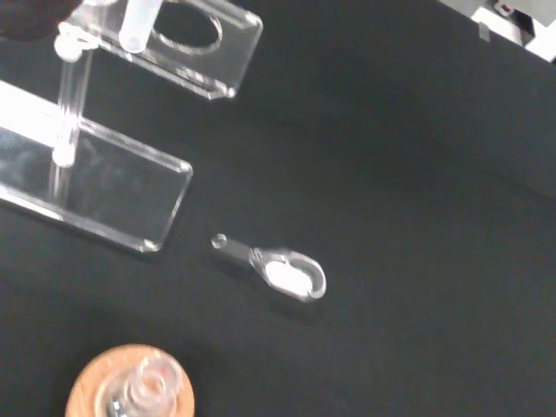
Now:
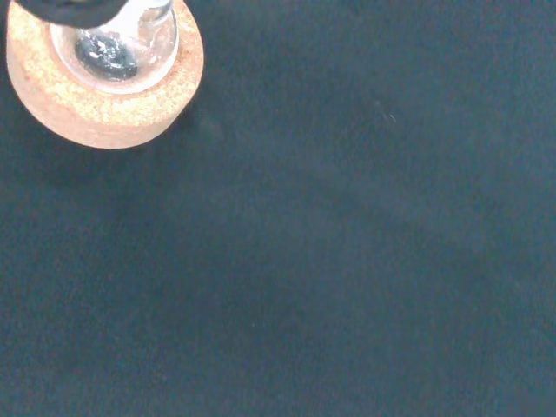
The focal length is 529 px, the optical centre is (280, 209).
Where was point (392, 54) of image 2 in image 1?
[339, 353]
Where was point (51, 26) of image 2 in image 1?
[95, 412]
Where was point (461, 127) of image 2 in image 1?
[402, 403]
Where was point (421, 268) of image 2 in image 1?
out of view
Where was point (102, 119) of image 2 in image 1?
out of view
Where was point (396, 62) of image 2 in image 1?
[343, 359]
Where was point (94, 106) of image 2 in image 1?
out of view
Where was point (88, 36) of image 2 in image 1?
[118, 416]
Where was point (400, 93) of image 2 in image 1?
[349, 384]
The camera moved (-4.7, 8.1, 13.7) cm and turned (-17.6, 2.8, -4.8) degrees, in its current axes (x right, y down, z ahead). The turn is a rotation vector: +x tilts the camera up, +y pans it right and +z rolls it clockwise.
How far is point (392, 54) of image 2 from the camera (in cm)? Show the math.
Match in image 1: (339, 353)
Lens distortion: small
Corrected for the turn = (339, 353) rotated by (17.6, -2.8, 4.8) degrees = (306, 190)
Disparity in y = 190 − 54 = 136 px
Pixels from centre = 190 − 209 = -19 px
Depth = (focal length × move down − pixels from centre × move ahead) ÷ disparity = (529 × 8.1 − (-19) × 13.7) ÷ 136 = (4284.9 − (-260.3)) ÷ 136 = 4545.2 ÷ 136 = 33.4 cm
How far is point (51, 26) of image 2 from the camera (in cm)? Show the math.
Match in image 1: (95, 412)
Lens distortion: small
Corrected for the turn = (95, 412) rotated by (17.6, -2.8, 4.8) degrees = (69, 226)
Disparity in y = 226 − 26 = 200 px
Pixels from centre = 226 − 209 = 17 px
Depth = (focal length × move down − pixels from centre × move ahead) ÷ disparity = (529 × 8.1 − 17 × 13.7) ÷ 200 = (4284.9 − 232.9) ÷ 200 = 4052 ÷ 200 = 20.3 cm
